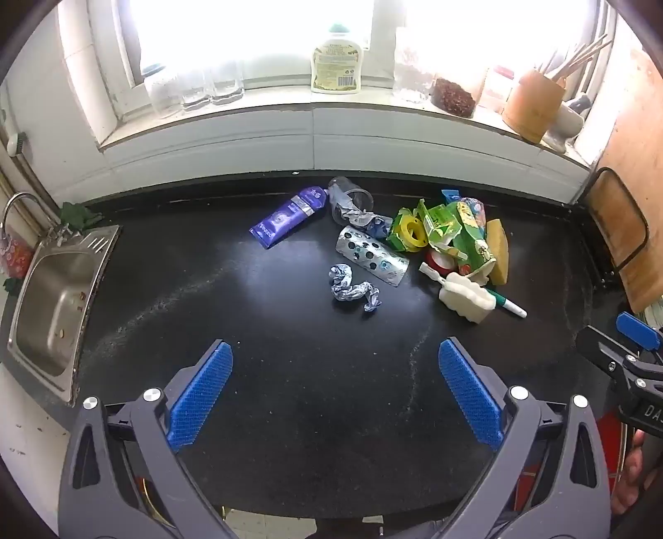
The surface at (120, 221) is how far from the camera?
roughly 425 millimeters
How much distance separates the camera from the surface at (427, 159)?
roughly 403 millimeters
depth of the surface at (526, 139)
roughly 326 millimeters
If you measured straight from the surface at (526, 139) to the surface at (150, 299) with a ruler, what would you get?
roughly 723 millimeters
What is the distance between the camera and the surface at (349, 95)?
roughly 334 millimeters
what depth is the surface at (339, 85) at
roughly 319 millimeters
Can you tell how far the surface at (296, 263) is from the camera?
roughly 377 millimeters
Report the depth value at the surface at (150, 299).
roughly 336 millimeters
